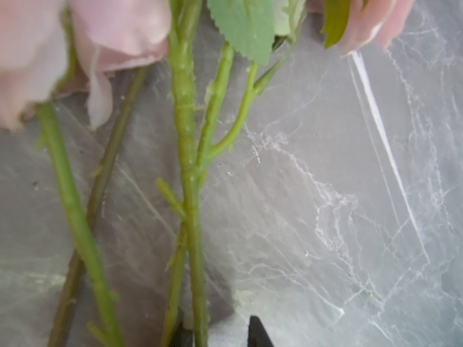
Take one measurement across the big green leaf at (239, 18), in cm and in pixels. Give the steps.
Physical span ≈ 1.9 cm
Edges: (213, 20), (273, 17)
Span in the image = √((273 - 213)² + (20 - 17)²) = 60 px
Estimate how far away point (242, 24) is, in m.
0.075
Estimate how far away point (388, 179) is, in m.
0.135
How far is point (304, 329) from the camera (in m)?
0.118
